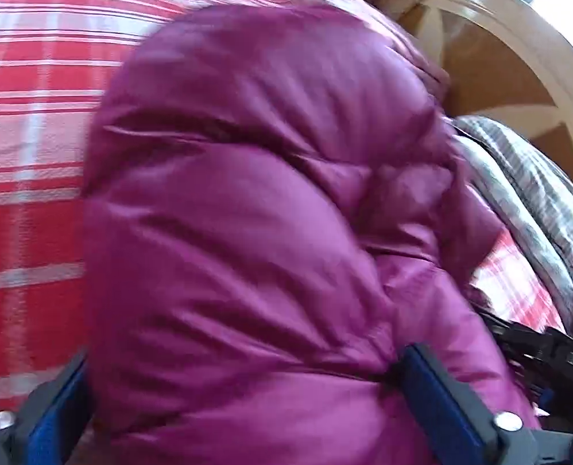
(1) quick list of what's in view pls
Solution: shiny purple fabric, red and white checked cloth, grey patterned fabric, brown curved surface, dark gripper parts
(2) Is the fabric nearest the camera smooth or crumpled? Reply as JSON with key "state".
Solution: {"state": "crumpled"}
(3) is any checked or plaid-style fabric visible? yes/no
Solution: yes, on the left
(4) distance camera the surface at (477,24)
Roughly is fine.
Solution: roughly 39 inches
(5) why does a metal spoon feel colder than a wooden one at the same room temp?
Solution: Metal conducts heat away from your hand faster than wood does.
